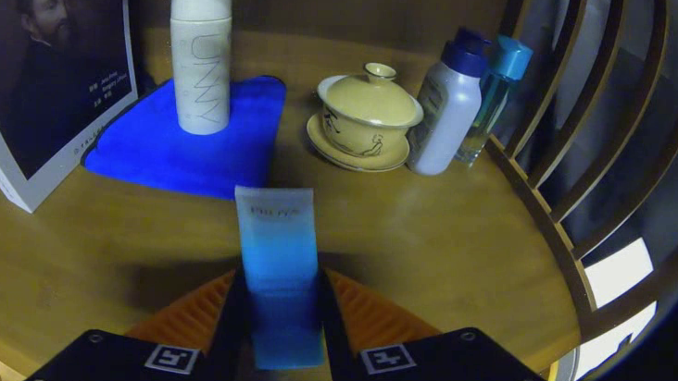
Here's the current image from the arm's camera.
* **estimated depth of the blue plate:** not in this picture
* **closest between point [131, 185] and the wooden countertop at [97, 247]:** the wooden countertop at [97, 247]
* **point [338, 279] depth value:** 13.6 cm
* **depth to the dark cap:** 18.0 cm
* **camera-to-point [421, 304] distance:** 17.0 cm
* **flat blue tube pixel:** [278, 247]
